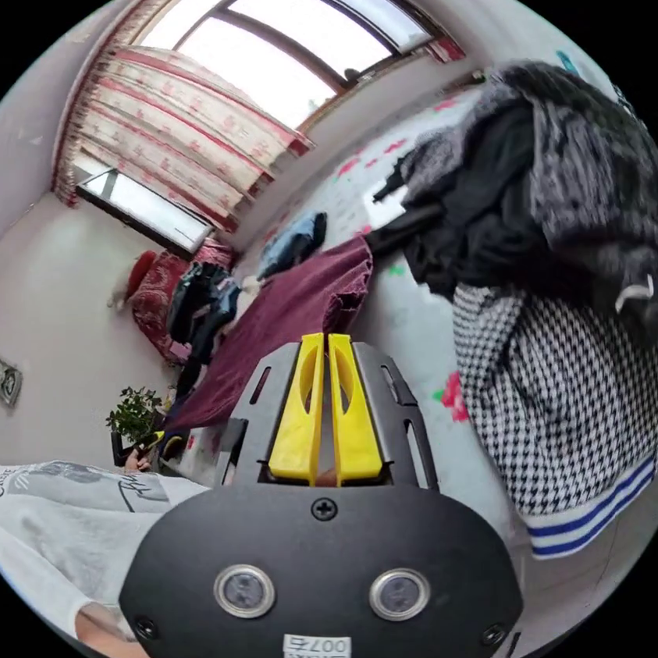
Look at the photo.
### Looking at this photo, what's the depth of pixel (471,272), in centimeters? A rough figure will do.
Estimated at 35 centimeters.

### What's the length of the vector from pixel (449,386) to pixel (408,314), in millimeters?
Looks like 188 millimeters.

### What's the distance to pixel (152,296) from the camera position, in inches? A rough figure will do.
63 inches, roughly.

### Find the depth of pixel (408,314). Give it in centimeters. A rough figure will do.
47 centimeters or so.

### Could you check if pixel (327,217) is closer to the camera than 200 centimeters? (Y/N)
Y

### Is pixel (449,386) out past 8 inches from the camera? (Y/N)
Y

